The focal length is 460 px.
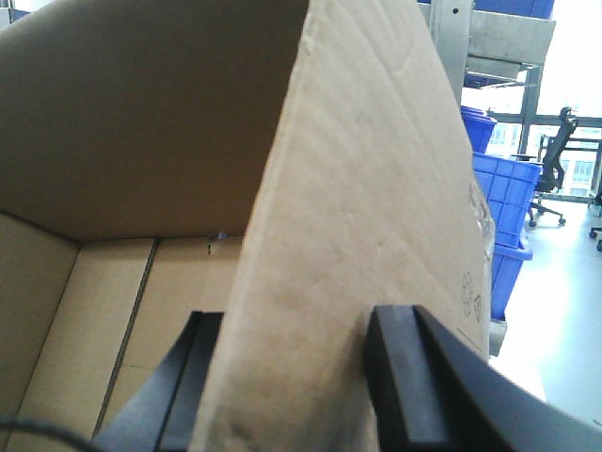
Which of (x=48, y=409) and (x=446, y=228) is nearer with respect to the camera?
(x=446, y=228)

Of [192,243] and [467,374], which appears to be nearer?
[467,374]

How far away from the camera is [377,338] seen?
98 millimetres

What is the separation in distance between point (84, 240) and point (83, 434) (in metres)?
0.17

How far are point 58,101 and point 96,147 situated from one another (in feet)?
0.19

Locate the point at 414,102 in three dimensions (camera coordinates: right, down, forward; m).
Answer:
(0.037, -0.036, 0.154)

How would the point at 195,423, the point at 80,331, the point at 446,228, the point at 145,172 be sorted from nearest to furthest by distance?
the point at 195,423
the point at 446,228
the point at 145,172
the point at 80,331

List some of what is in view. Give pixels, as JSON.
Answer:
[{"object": "office chair", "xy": [555, 160]}]

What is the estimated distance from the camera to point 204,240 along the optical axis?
410 millimetres

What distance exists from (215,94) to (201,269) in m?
0.21

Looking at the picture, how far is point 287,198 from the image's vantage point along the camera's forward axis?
0.09 meters

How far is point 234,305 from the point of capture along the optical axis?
0.08m

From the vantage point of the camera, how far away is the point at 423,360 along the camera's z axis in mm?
88

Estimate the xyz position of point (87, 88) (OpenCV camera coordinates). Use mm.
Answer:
(-106, -61, 233)

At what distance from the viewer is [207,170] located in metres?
0.31

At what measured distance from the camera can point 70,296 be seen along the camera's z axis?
44.0cm

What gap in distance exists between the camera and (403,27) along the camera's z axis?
0.480ft

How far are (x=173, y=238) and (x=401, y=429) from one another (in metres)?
0.37
